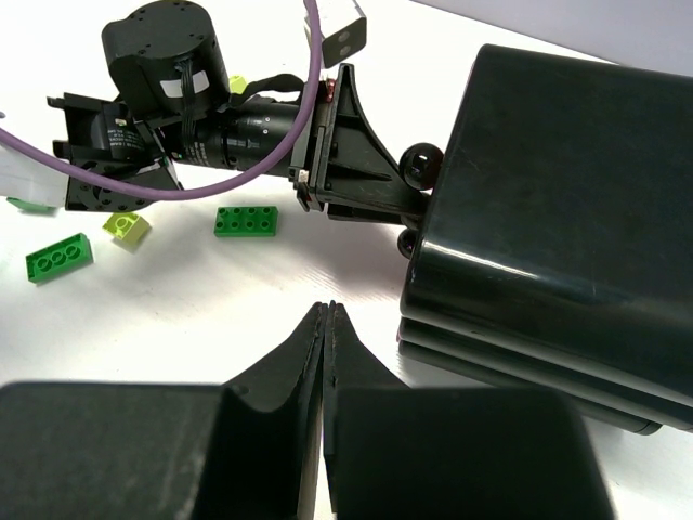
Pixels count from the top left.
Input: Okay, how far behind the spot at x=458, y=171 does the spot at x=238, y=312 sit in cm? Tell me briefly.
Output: Close to 17.9 cm.
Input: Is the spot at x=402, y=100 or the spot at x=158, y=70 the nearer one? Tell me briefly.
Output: Should be the spot at x=158, y=70.
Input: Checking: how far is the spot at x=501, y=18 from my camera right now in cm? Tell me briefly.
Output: Somewhere near 51.5 cm.
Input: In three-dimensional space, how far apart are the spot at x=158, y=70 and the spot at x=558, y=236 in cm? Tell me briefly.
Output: ~24.7 cm
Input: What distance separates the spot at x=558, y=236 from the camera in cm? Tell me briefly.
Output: Approximately 21.0 cm.
